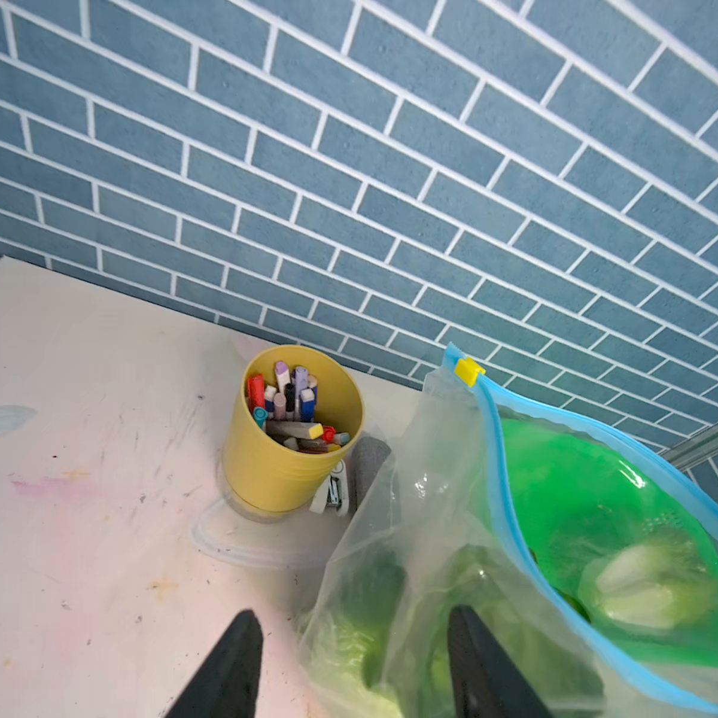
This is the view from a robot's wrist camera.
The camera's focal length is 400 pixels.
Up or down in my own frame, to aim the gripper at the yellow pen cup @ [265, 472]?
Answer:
Shift down.
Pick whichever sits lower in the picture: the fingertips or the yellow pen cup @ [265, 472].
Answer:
The fingertips are lower in the picture.
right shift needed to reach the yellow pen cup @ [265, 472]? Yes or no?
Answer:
no
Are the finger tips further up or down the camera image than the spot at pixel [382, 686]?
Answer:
The finger tips are further up in the camera image.
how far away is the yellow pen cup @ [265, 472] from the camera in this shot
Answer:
35.3cm, roughly.
